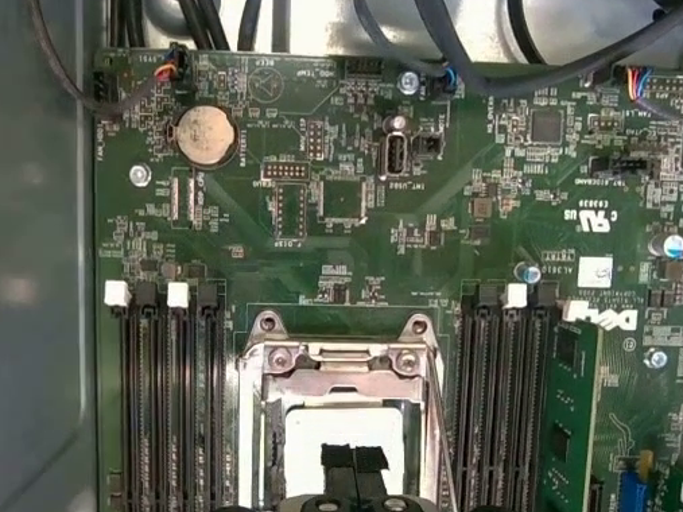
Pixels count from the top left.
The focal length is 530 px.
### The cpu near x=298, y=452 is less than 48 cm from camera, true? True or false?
True.

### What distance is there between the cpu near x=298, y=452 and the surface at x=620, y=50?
18.2 cm.

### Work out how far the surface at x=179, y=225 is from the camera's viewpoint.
19.1 cm.

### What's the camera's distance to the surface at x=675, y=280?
20.5 cm.

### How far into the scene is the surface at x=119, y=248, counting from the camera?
19.0 cm.

